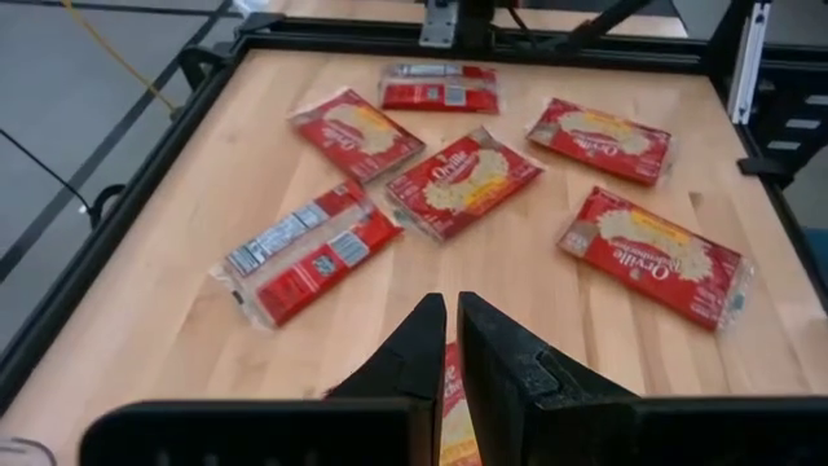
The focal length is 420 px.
answer left or right: which way must the red packet at 686,271 move to be horizontally centred in the image? Format: JSON Answer: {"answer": "left"}
Horizontally in the image, which side of the yellow tag at 644,220 is the gripper on? Format: JSON Answer: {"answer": "left"}
fingertips short of the red packet at 686,271 after moving the gripper 500mm forward? Format: JSON Answer: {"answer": false}
